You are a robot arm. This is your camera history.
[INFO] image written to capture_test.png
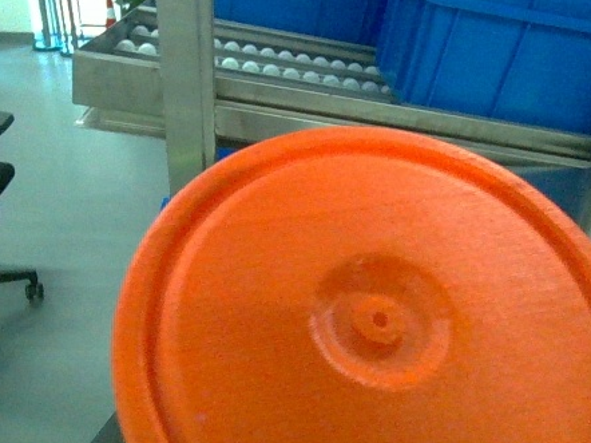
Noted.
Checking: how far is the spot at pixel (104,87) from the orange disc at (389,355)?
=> Roughly 73.3 centimetres.
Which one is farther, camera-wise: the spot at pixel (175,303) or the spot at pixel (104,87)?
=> The spot at pixel (104,87).
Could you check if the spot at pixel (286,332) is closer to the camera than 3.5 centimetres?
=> No.
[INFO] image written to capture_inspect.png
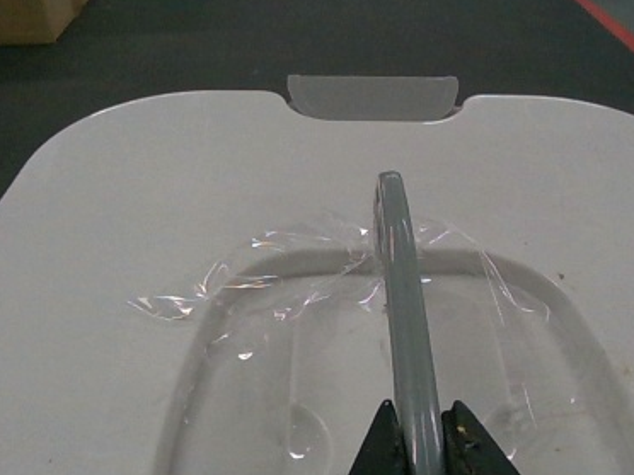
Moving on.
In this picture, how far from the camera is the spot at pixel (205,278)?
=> Roughly 17.9 centimetres.
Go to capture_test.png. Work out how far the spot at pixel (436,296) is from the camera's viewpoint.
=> Roughly 7.7 centimetres.
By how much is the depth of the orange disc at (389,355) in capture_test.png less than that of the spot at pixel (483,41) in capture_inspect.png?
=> 87.6 centimetres.
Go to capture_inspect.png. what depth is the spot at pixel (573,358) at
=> Roughly 15.6 centimetres.
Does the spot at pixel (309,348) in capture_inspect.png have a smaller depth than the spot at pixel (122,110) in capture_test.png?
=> Yes.
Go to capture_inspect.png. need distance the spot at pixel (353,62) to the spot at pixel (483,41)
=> Roughly 19.2 centimetres.
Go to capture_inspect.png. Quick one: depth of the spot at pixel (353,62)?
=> Roughly 90.0 centimetres.
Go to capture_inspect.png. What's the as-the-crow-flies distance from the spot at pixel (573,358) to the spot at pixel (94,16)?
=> Roughly 104.0 centimetres.
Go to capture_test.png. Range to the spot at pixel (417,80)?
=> Roughly 81.8 centimetres.
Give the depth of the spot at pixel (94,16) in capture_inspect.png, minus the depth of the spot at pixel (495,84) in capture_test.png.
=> 23.4 centimetres.
